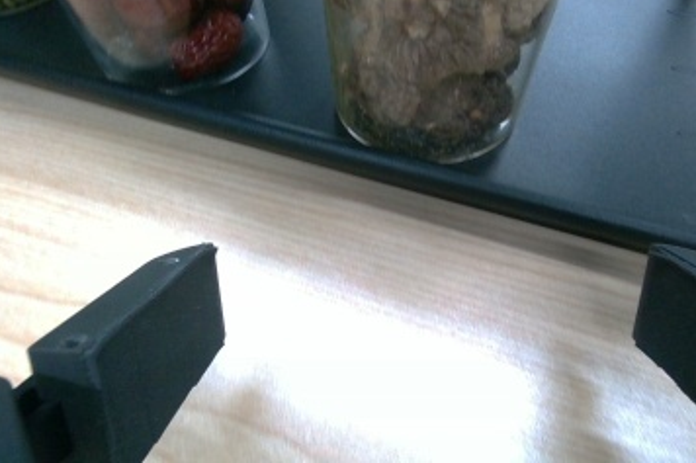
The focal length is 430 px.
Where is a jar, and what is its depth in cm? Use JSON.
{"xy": [435, 51], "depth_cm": 11.1}
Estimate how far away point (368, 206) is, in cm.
13.6
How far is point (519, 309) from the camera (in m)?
0.12
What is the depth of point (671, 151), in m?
0.14
